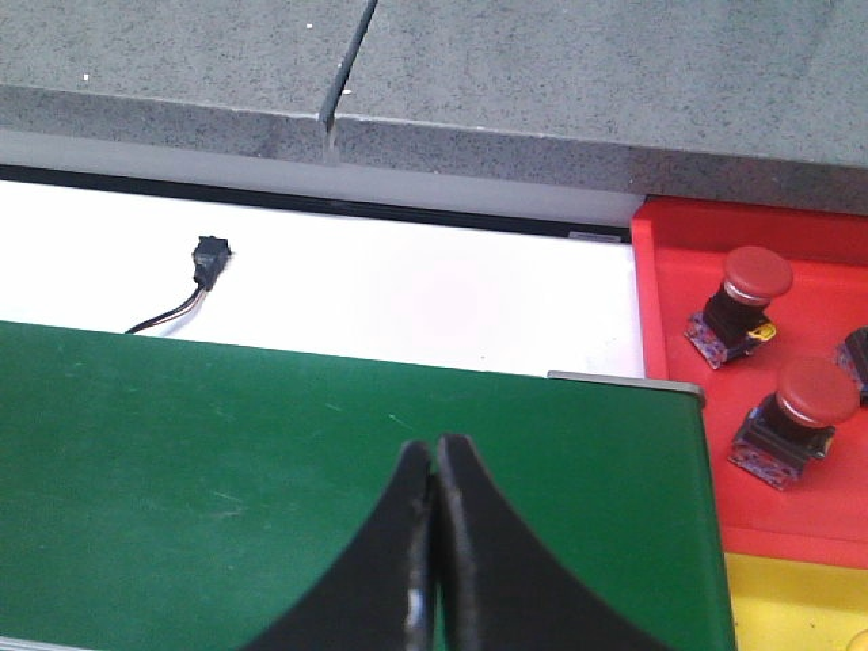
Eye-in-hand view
- Quick one: left or right to back the gripper off from the red plastic tray seen at 815,522?
A) left B) right
- A
- The yellow tray seen at 791,606 fixed: must the gripper move left to align with it?
A) No B) Yes
- A
- Is 20 centimetres forward too short, in the sense that the gripper's fingertips would stop short of the yellow tray seen at 791,606?
A) No B) Yes
- A
